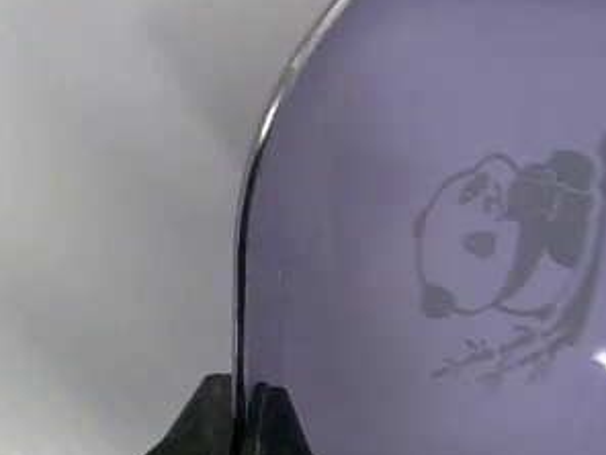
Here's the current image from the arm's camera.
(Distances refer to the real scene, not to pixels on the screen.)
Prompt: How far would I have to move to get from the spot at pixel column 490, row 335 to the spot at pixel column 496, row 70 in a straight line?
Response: 7.5 centimeters.

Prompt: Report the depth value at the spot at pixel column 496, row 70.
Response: 20.8 centimeters.

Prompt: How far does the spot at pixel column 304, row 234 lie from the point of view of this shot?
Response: 20.7 centimeters.

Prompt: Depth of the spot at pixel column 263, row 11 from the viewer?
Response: 21.4 centimeters.

